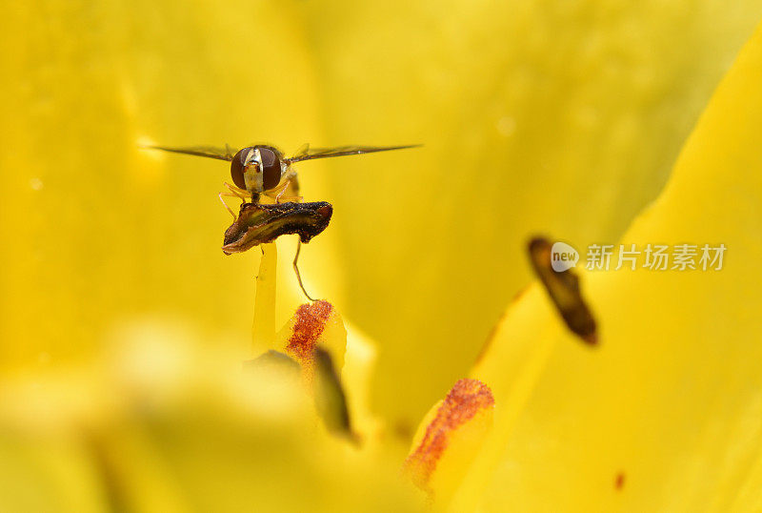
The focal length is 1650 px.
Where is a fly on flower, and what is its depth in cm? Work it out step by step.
Position in the image: (269, 167)
Edges: (147, 146), (415, 146)
Size in the image = 415 - 147 = 268 px
True size ≈ 1.7 cm
Depth = focal length * true size / size in the image = 1650 * 1.7 / 268 = 10.5 cm
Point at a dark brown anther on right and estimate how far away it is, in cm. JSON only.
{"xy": [563, 292], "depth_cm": 10.7}
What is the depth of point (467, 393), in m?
0.103
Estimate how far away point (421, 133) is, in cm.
12.4
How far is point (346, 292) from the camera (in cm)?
12.3
